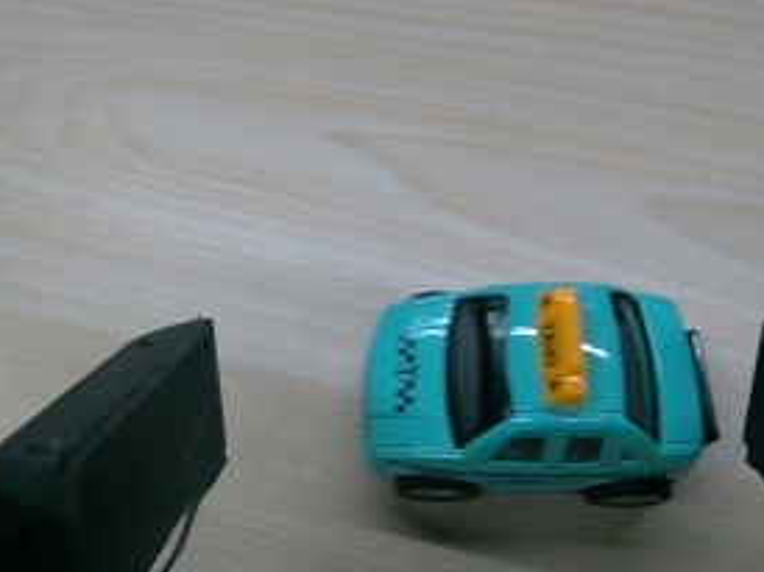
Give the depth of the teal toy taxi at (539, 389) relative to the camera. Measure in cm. Measured from the camera, the teal toy taxi at (539, 389) is 10.3 cm away.
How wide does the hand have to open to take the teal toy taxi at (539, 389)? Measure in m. From the image, the width of the teal toy taxi at (539, 389) is estimated at 0.038 m.
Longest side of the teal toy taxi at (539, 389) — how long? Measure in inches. In the real world, the longest dimension of the teal toy taxi at (539, 389) is about 2.5 in.
